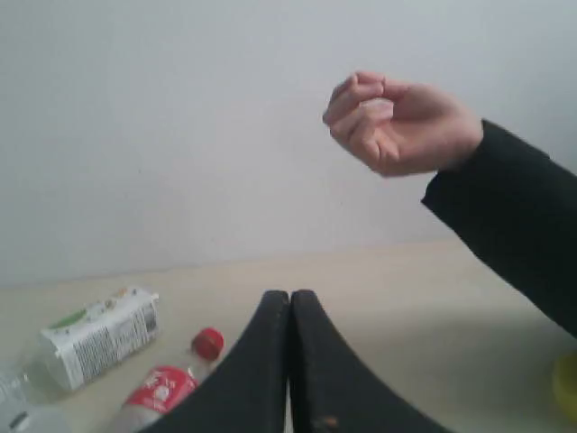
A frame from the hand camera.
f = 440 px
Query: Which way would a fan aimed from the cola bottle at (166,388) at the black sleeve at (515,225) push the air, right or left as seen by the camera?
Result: Right
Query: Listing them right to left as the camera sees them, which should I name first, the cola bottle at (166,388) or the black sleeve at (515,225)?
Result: The black sleeve
